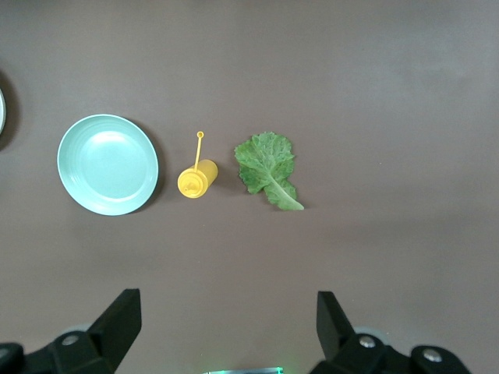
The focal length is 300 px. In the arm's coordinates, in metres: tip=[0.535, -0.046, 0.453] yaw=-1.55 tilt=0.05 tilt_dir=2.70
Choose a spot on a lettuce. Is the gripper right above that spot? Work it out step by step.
Lettuce: pixel (265, 167)
Where the gripper would land: (248, 181)
Error right in the picture ~ 0.034 m
Error up in the picture ~ 0.028 m
Picture right, in the arm's axes = (cos(yaw), sin(yaw)) = (cos(-1.55), sin(-1.55)) = (0.021, -1.000)
Picture up, in the arm's axes = (-sin(yaw), cos(yaw)) = (1.000, 0.021)
Move = error right * picture right + error up * picture up = 0.034 * (0.021, -1.000) + 0.028 * (1.000, 0.021) = (0.029, -0.033) m
New position = tip + move = (0.535, -0.046) + (0.029, -0.033) = (0.564, -0.079) m
Distance to move = sqrt(0.029**2 + (-0.033)**2) = 0.044 m
Lined up (within 0.02 m)? 0.044 >= 0.02, so no
